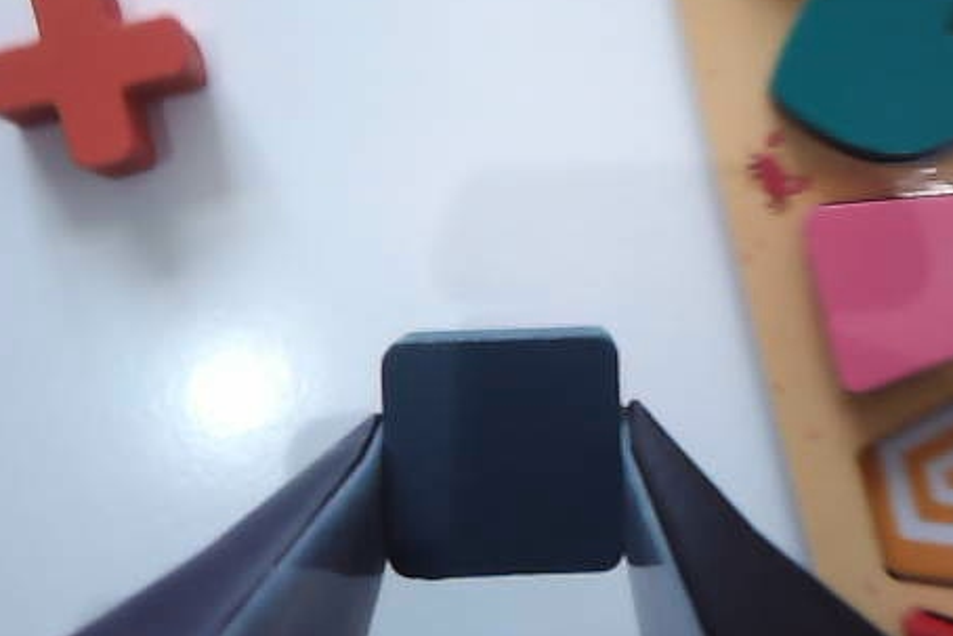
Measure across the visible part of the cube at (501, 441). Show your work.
Real size ≈ 3.0 cm
Edges: (498, 330), (506, 575)
Size in pixels = sqrt((506 - 498)^2 + (575 - 330)^2) = 245 px
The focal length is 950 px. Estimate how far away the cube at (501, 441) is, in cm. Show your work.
Distance = focal length * real size / size in pixels = 950 * 3.0 / 245 = 11.6 cm
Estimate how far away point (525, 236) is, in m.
0.191
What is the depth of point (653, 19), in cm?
19.1
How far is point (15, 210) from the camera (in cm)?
18.4
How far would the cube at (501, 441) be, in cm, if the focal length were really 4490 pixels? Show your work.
Distance = focal length * real size / size in pixels = 4490 * 3.0 / 245 = 55.0 cm
